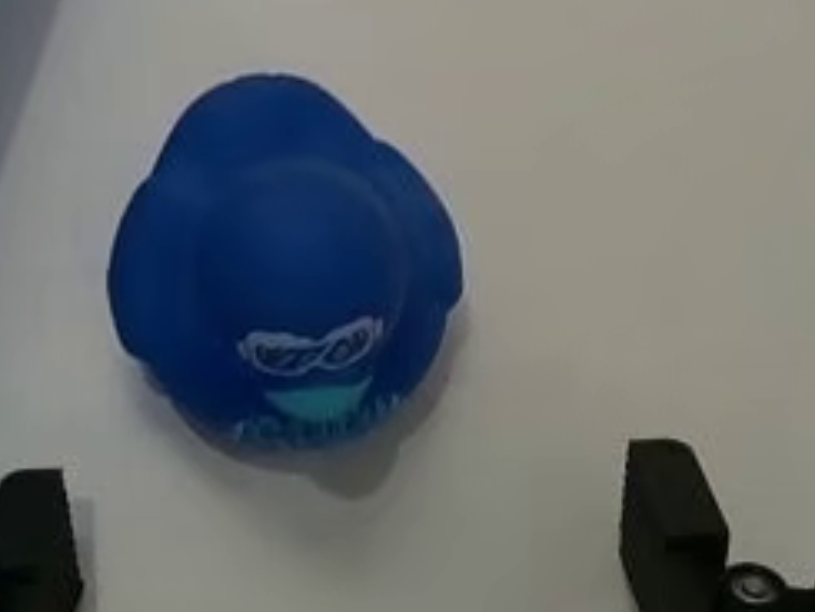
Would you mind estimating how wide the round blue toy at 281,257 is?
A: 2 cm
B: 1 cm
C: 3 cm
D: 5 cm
D
